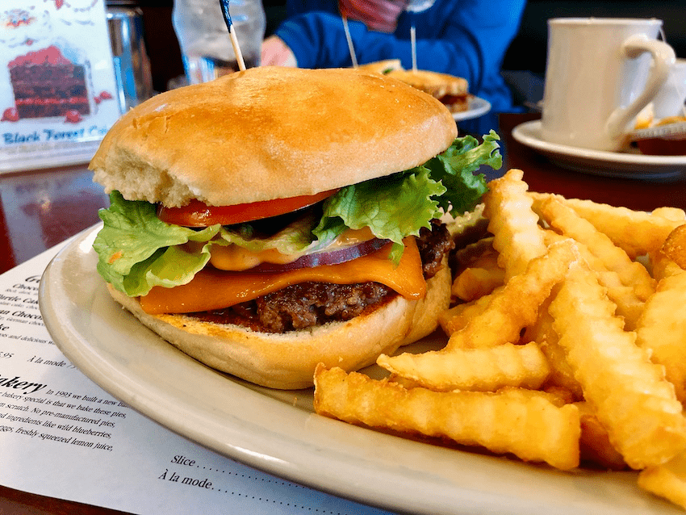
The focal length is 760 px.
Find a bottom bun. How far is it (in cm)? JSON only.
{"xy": [303, 343], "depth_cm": 24.0}
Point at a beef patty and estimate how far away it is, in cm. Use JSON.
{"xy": [325, 295], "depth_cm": 24.5}
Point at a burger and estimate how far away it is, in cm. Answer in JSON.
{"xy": [286, 219], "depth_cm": 25.7}
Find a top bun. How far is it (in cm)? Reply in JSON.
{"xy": [270, 138], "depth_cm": 22.8}
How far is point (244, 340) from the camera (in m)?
0.238
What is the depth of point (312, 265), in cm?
24.8
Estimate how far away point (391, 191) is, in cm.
25.7
